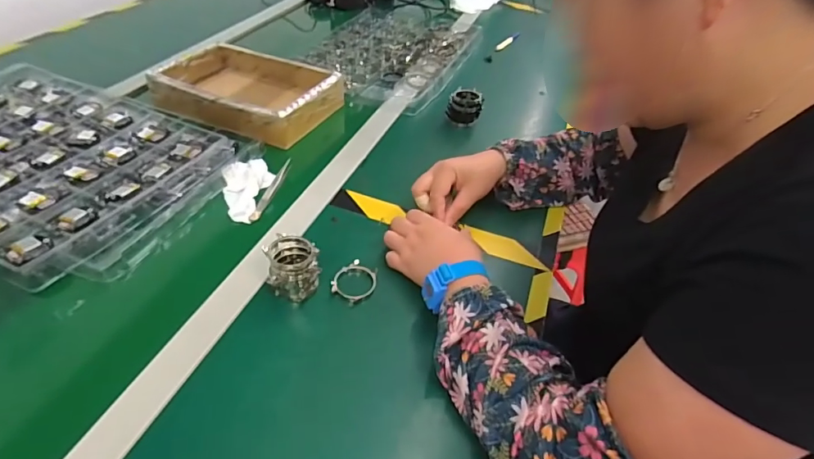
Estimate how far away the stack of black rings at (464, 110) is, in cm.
80.3
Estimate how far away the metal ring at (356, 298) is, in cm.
51.9
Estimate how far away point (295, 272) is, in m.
0.47
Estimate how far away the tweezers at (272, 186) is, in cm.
63.6
